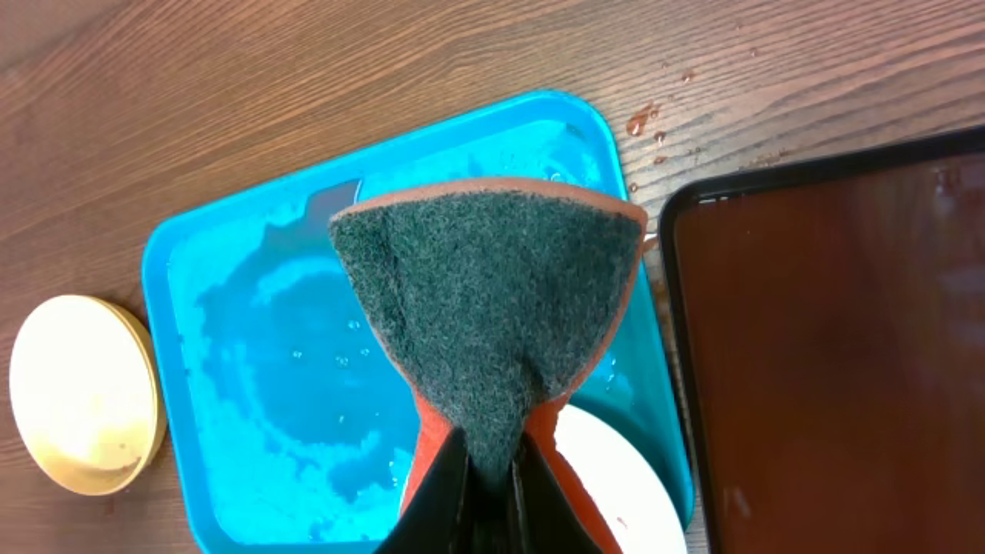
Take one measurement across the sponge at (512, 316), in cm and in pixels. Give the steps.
Actual span ≈ 5.1 cm
Endpoints: (475, 180), (550, 450)
Span in pixels = √((550 − 475)² + (450 − 180)²) = 280 px
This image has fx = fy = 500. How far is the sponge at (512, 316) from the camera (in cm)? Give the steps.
Depth = focal length × actual span ÷ span in pixels = 500 × 5.1 ÷ 280 = 9.1 cm
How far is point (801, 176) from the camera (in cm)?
28.0
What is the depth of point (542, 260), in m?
0.085
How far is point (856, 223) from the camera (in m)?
0.274
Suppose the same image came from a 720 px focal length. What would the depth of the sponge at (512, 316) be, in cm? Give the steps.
Depth = focal length × actual span ÷ span in pixels = 720 × 5.1 ÷ 280 = 13.1 cm
